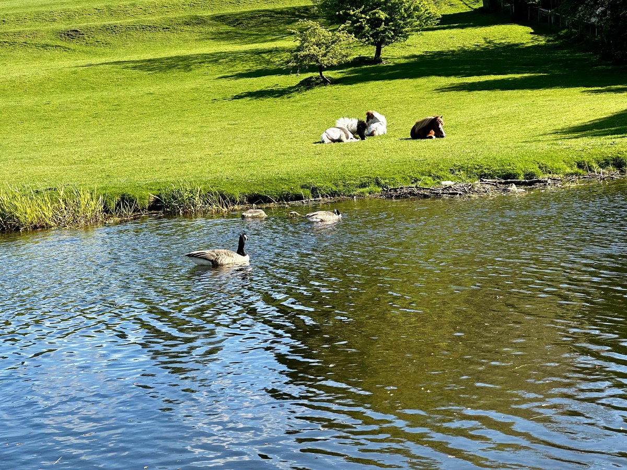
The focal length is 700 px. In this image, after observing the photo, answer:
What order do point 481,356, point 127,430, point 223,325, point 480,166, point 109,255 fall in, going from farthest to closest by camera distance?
point 480,166 > point 109,255 > point 223,325 > point 481,356 > point 127,430

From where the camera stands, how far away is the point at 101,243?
23062 millimetres

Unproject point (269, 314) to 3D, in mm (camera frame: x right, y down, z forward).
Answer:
(-880, 1607, 14148)

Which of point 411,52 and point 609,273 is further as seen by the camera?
point 411,52

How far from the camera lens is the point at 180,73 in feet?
217

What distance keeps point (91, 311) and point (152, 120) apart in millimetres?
39089

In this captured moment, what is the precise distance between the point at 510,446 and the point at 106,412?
216 inches

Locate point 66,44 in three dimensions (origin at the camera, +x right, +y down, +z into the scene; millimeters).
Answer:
(-27788, -21495, 78938)

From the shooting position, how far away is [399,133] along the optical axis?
40656 millimetres

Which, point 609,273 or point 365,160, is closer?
point 609,273

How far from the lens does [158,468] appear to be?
8.15m

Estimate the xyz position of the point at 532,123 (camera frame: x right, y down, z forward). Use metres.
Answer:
(12.04, -6.13, 38.53)

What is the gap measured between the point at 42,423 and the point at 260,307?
19.0 ft

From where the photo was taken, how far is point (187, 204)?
1120 inches

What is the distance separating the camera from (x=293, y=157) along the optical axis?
114ft

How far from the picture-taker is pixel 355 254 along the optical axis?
19.1 m

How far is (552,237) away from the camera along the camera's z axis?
62.3 ft

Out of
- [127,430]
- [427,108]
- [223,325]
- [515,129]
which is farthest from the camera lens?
[427,108]

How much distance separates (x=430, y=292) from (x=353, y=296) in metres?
1.61

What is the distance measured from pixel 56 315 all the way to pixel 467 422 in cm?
980

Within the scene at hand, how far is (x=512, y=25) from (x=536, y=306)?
69013 millimetres

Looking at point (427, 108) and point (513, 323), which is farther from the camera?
point (427, 108)

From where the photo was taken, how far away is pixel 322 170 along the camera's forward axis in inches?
1208
